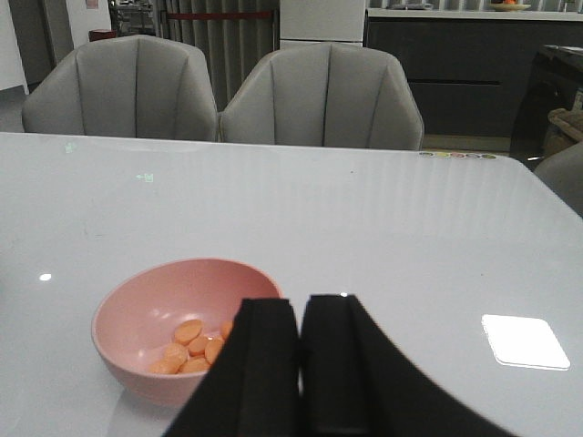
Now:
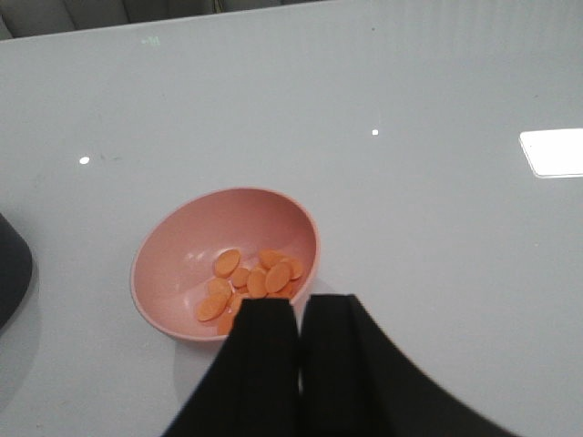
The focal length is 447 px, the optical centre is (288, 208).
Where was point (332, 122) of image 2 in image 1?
[307, 232]
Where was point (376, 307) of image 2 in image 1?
hidden
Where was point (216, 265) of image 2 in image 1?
[176, 331]
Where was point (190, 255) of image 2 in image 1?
[155, 313]
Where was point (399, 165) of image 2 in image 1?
[363, 272]
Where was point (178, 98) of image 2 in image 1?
[169, 197]
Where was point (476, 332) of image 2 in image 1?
hidden
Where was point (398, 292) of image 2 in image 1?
hidden
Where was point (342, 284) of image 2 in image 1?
hidden
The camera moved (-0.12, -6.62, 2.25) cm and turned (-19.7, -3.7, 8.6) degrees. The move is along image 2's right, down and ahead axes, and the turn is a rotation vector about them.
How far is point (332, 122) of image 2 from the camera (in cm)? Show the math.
In image 1: (307, 232)
Lens distortion: small
Corrected for the turn = (307, 232) rotated by (19.7, 3.7, -8.6) degrees = (329, 69)
Shift in y = 69 − 122 = -53 px
Pixels from centre = 69 − 208 = -139 px
Depth = (focal length × move down − pixels from centre × move ahead) / shift = (447 × (-6.62) − (-139) × 2.25) / (-53) = (-2959.14 − (-312.75)) / (-53) = -2646.39 / (-53) = 49.9 cm
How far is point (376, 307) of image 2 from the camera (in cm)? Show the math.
In image 1: hidden, so can't triangulate
Depth ≈ 32.9 cm
